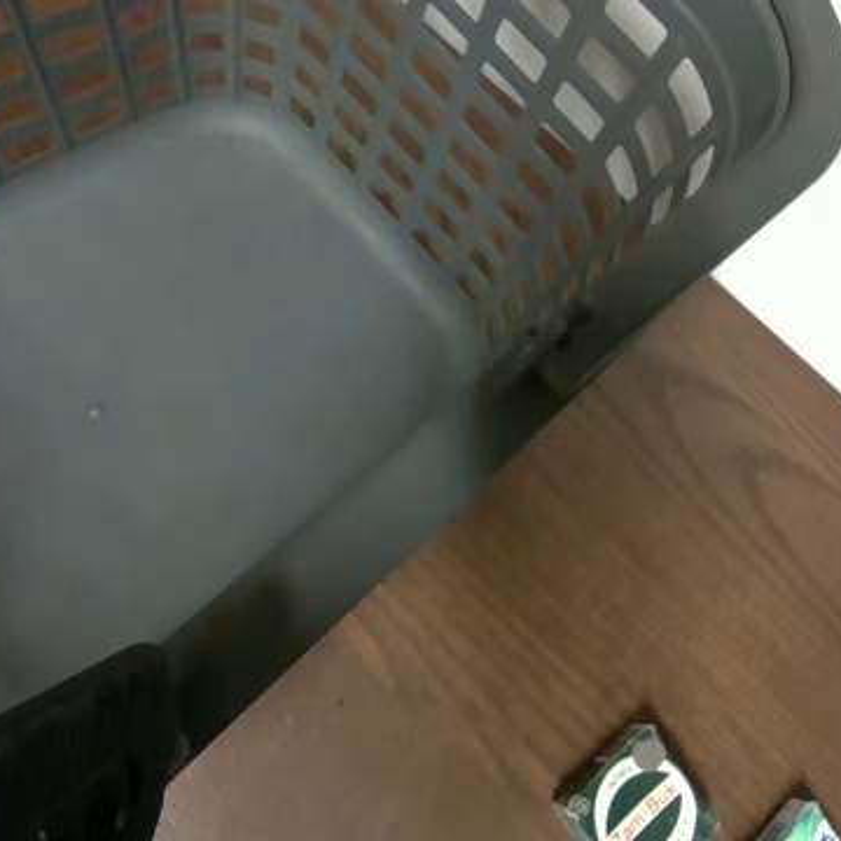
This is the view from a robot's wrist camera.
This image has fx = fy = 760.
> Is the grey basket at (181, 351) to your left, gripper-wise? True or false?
true
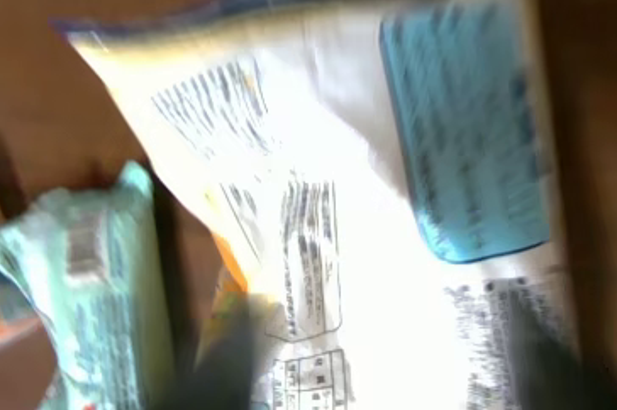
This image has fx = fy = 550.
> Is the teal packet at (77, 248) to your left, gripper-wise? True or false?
true
